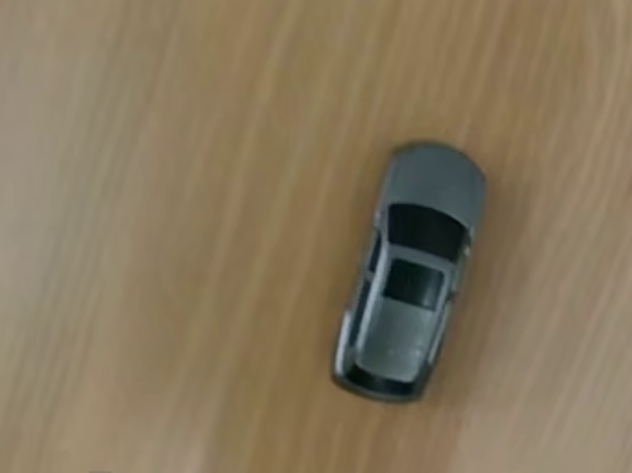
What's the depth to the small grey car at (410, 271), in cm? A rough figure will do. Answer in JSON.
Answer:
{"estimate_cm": 18}
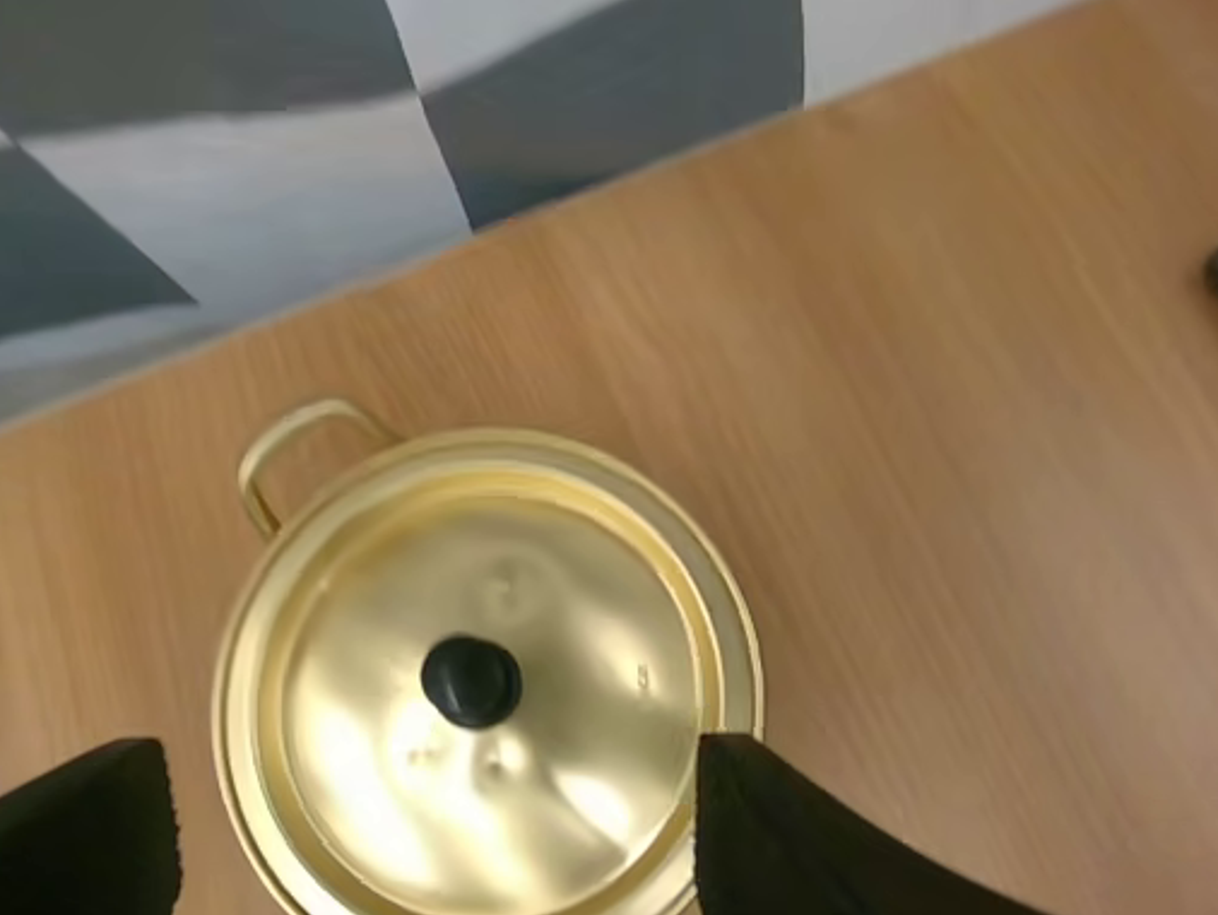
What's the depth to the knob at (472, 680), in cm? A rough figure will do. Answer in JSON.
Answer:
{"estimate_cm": 27}
